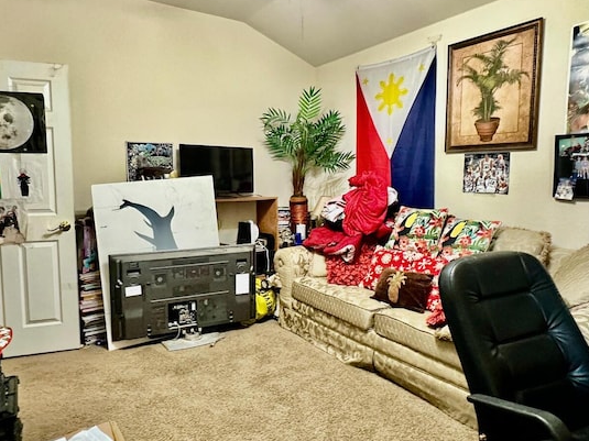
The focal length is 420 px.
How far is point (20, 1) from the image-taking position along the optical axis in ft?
9.92

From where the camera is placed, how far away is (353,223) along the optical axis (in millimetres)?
3346

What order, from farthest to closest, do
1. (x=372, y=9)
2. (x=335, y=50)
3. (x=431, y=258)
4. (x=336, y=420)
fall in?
(x=335, y=50), (x=372, y=9), (x=431, y=258), (x=336, y=420)

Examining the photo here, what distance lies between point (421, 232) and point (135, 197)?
2169 mm

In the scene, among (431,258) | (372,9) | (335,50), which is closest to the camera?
(431,258)

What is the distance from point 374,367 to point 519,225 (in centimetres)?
133

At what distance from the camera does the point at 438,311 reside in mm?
2345

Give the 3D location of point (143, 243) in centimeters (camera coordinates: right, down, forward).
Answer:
(-116, 18, 321)

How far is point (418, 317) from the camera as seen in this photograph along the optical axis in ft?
8.07

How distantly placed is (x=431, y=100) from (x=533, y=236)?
1.32m

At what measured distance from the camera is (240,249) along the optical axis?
3.41m

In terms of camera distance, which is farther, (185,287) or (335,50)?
(335,50)

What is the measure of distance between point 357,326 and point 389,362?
0.29m

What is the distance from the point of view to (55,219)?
9.87 ft

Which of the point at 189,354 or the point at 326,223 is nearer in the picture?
the point at 189,354

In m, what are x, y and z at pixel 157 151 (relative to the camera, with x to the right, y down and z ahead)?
(-1.20, -0.61, 3.67)

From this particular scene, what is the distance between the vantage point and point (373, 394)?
244 cm

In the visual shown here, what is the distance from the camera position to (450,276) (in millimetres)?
1383

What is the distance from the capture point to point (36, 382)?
2567 millimetres

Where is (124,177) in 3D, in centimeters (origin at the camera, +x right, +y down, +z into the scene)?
(-145, -37, 356)

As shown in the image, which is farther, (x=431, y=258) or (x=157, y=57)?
(x=157, y=57)

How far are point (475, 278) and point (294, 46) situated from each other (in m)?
3.41

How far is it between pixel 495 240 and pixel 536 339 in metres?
1.39
